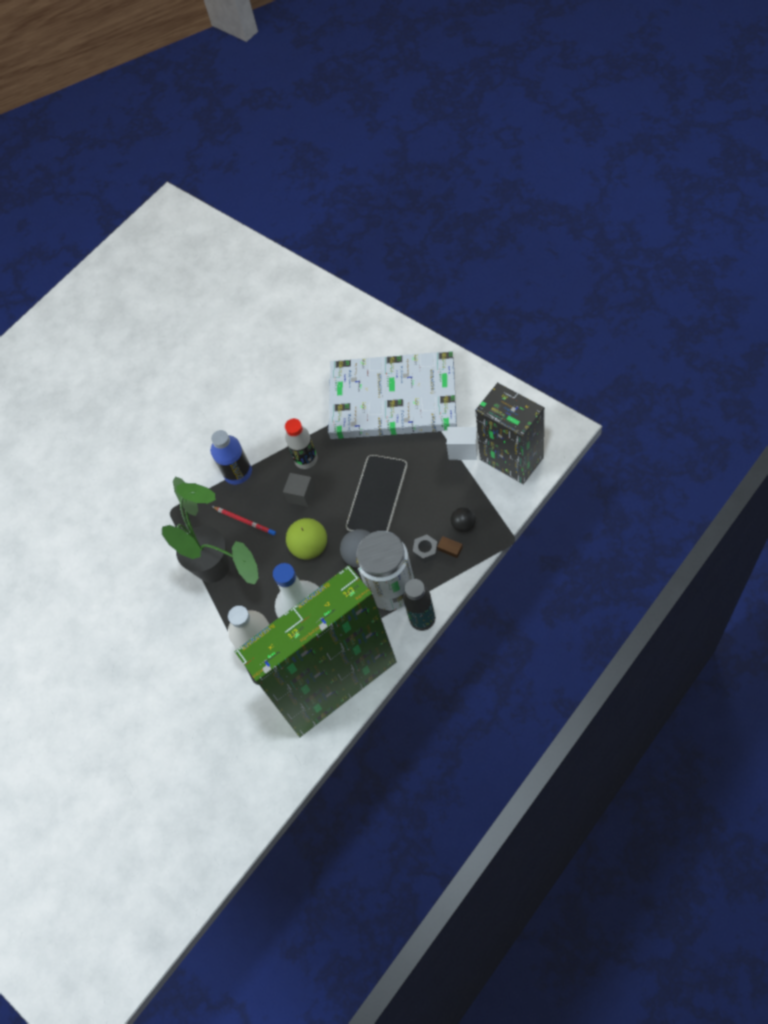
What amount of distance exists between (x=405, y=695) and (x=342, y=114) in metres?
1.906

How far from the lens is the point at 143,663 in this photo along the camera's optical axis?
1.725 metres

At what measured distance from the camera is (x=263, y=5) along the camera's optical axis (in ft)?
11.535

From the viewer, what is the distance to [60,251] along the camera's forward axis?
3105 mm

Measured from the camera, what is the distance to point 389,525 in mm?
1777

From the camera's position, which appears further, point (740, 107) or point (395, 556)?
point (740, 107)

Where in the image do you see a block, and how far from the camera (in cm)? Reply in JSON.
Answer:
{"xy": [462, 443], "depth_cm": 177.8}

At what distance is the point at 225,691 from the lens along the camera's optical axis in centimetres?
168.3

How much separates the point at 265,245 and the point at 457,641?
3.227ft

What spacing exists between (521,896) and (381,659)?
0.435 metres

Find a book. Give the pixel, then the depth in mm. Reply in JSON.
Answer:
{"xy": [392, 395], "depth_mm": 1881}

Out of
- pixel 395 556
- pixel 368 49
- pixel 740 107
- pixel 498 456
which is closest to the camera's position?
pixel 395 556

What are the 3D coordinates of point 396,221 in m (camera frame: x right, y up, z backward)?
(0.037, 0.851, -2.985)

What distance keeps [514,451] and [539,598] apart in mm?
766

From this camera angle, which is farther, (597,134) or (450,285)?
(597,134)

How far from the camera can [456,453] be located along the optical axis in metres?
1.807

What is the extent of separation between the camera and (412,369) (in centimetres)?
190.2

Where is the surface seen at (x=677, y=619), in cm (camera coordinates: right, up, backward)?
(36.9, -13.5, -128.3)

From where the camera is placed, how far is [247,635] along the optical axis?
154.3 cm
